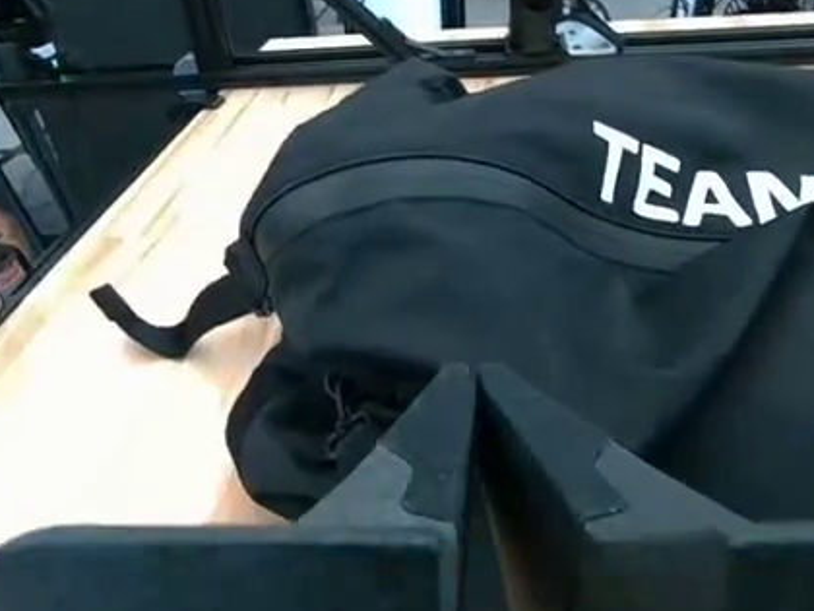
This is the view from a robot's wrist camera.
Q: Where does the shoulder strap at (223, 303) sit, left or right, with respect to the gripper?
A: Relative to my fingers, the shoulder strap at (223, 303) is on my left.
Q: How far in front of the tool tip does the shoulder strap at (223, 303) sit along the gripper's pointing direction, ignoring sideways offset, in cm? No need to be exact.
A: For the fingertips to be even with the shoulder strap at (223, 303), the arm must advance 21 cm.
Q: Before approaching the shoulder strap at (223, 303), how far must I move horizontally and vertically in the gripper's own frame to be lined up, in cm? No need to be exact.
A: Aligning the claw with the shoulder strap at (223, 303) in the gripper's frame takes 11 cm to the left and 7 cm down.
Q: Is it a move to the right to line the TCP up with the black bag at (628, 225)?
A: yes
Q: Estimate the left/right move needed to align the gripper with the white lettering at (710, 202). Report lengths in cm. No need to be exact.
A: The lateral move that lines the hand up with the white lettering at (710, 202) is 13 cm to the right.
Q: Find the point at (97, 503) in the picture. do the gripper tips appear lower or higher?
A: The gripper tips are higher in the picture.
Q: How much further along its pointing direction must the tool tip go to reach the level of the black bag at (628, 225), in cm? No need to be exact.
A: The black bag at (628, 225) lies ahead of the gripper tips, along the gripper axis, by 16 cm.
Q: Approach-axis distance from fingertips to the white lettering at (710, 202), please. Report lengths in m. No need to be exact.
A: Only counting the approach direction, the white lettering at (710, 202) is forward of the fingertip plane by 0.18 m.
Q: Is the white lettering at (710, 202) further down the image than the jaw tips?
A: No.
